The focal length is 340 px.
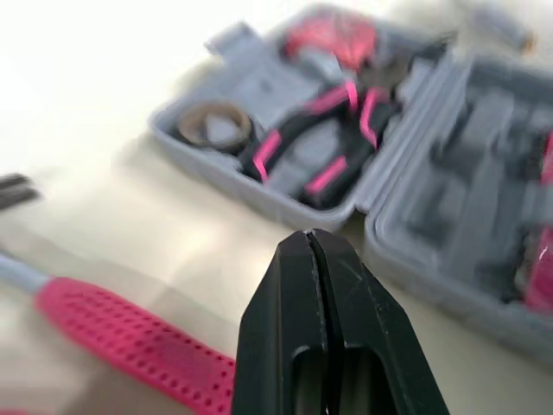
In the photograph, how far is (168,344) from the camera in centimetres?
11.8

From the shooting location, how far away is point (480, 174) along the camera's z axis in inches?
6.62

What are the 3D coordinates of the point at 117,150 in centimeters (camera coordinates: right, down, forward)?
(-8.9, -3.2, 18.4)

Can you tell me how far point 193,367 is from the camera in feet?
0.37

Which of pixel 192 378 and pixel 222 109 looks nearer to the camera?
pixel 192 378

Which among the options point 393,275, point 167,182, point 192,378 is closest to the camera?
point 192,378

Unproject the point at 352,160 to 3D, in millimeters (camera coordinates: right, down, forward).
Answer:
(34, -23, 161)

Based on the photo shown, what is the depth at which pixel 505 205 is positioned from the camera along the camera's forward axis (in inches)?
6.19

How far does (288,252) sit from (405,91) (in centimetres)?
16.0

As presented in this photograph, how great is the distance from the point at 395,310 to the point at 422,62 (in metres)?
0.20

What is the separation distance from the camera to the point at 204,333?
126 millimetres

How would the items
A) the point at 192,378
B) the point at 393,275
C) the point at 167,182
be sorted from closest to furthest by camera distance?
the point at 192,378 → the point at 393,275 → the point at 167,182

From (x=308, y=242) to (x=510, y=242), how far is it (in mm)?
111

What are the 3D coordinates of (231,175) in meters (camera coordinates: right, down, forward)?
(-0.023, -0.015, 0.157)

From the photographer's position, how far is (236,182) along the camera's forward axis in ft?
0.52

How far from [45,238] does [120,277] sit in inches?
1.69

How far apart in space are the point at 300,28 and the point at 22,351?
0.787 ft

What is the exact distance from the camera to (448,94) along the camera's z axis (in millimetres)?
198

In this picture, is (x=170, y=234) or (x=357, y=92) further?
(x=357, y=92)

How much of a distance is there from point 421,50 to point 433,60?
14 millimetres

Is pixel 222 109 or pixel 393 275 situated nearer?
pixel 393 275

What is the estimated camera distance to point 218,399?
10.8 centimetres

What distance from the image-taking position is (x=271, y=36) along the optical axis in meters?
0.23
